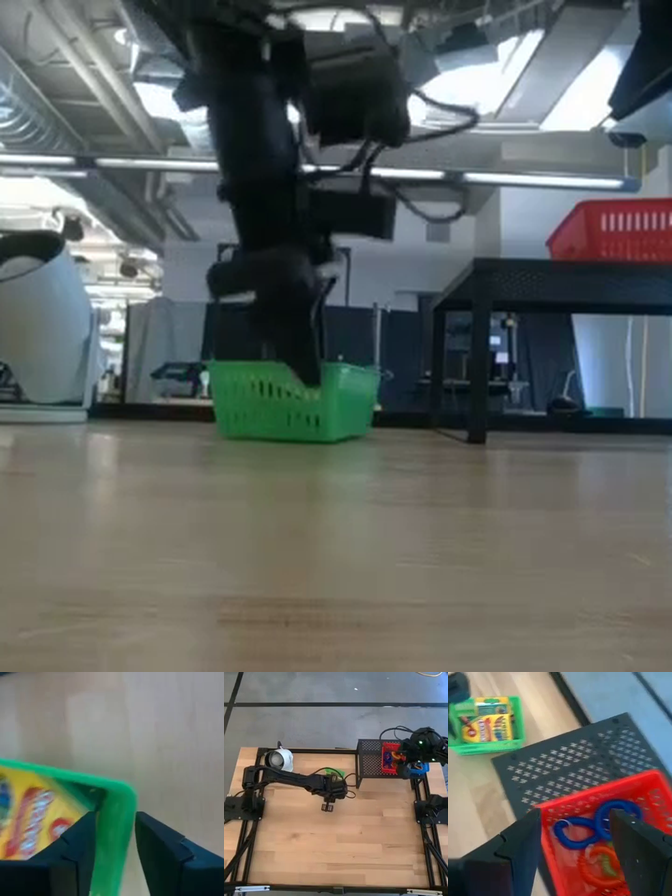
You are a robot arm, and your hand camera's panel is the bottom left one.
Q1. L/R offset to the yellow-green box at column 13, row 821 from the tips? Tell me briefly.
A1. Roughly 7.0 centimetres to the left.

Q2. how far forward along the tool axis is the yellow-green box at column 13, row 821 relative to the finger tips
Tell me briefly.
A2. 3.0 centimetres ahead.

